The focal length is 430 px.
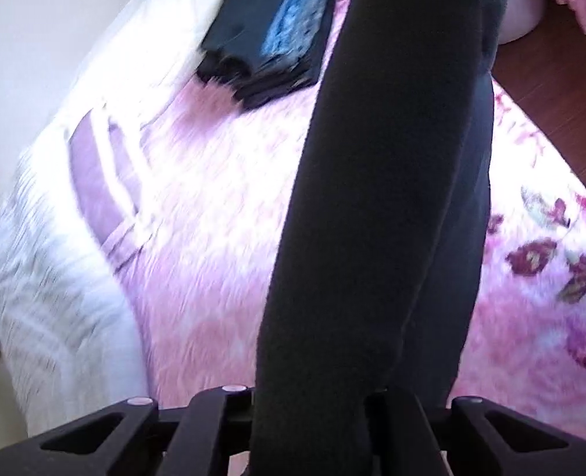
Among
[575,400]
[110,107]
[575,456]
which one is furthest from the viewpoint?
[110,107]

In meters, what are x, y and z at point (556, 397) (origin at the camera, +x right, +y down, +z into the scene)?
(0.290, 0.171, 0.387)

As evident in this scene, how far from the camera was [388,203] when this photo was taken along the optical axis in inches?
3.77

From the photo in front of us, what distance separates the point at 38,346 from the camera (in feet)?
3.41

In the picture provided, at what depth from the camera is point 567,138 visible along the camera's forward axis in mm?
943

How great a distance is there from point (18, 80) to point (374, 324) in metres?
1.52

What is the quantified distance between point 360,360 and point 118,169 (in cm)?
113.0

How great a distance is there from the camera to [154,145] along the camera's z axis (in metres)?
1.21

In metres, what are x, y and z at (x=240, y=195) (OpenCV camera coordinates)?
(-0.106, -0.087, 0.868)

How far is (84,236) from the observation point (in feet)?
3.22

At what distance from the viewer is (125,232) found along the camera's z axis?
98.9cm

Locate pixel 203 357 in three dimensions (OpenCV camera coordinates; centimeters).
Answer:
(-17.2, 22.5, 79.1)

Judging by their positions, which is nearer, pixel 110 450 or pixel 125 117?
pixel 110 450

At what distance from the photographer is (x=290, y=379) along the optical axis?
92 millimetres

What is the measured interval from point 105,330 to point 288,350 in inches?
36.52

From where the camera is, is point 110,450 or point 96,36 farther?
point 96,36

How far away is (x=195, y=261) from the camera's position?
0.90 m

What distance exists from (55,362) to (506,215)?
1.09m

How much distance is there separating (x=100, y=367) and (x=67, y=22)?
40.87 inches

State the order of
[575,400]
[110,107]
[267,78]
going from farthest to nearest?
1. [110,107]
2. [267,78]
3. [575,400]

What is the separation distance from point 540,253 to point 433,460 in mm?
460

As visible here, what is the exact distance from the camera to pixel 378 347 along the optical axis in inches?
3.68
